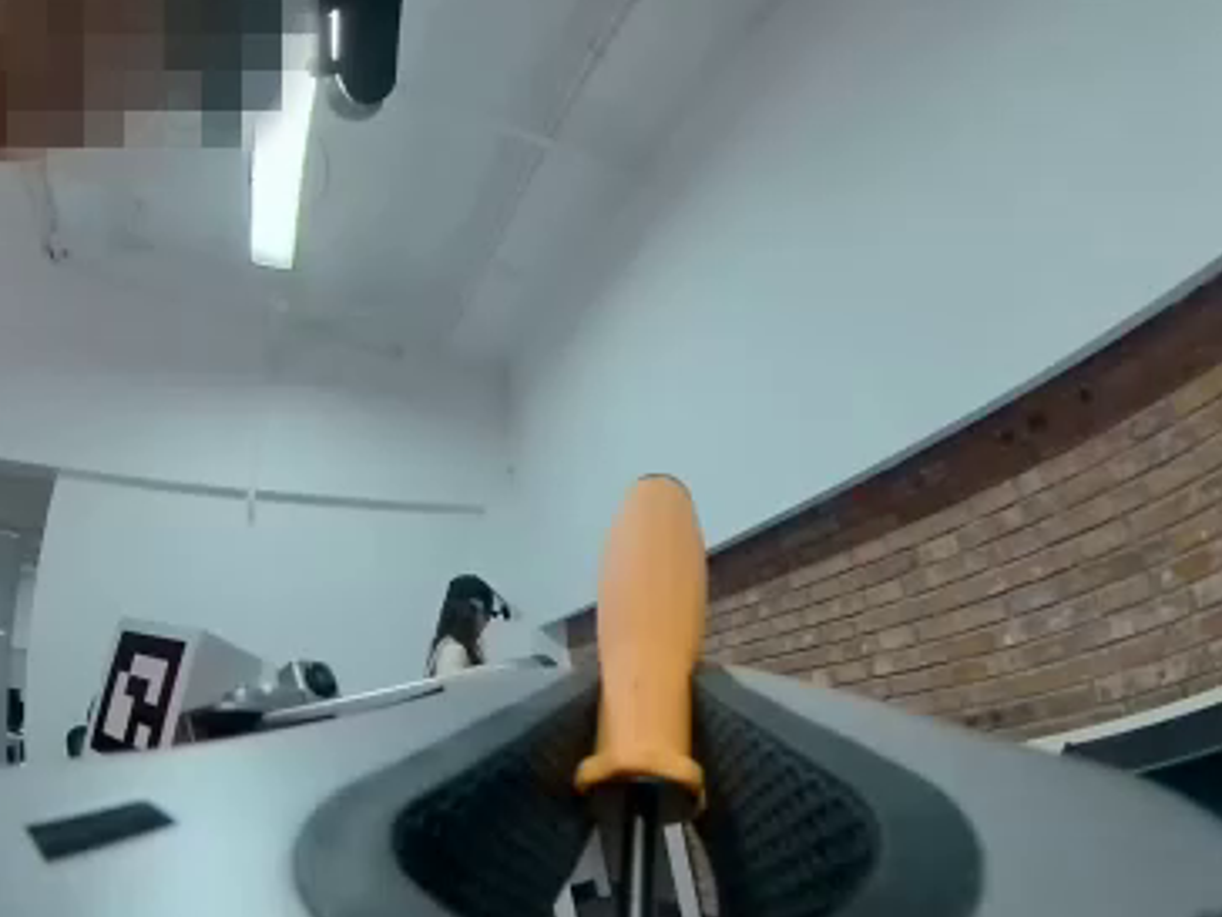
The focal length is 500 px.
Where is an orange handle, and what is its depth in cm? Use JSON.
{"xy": [656, 549], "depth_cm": 12.0}
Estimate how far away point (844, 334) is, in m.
1.306
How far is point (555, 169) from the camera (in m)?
2.249
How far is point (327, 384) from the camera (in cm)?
270.9
